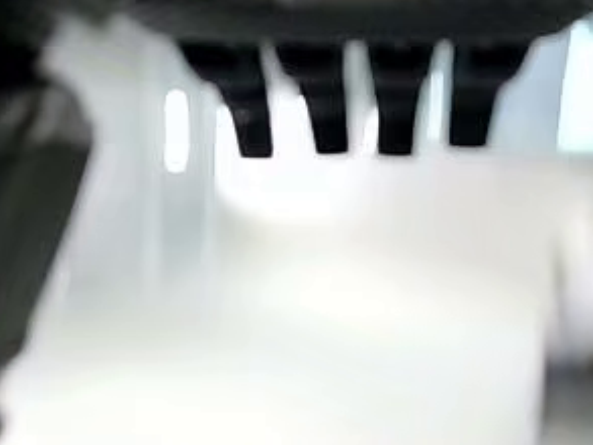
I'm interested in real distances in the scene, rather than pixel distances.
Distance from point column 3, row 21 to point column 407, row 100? 8.4 centimeters
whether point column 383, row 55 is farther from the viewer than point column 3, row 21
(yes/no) Yes
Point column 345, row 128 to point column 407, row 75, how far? 2.4 centimeters
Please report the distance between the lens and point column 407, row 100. 13.0 centimeters
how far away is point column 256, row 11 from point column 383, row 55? 5.0 centimeters
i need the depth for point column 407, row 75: 12.0 centimeters
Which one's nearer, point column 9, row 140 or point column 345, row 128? Point column 9, row 140
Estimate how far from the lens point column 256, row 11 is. 7.1 centimeters
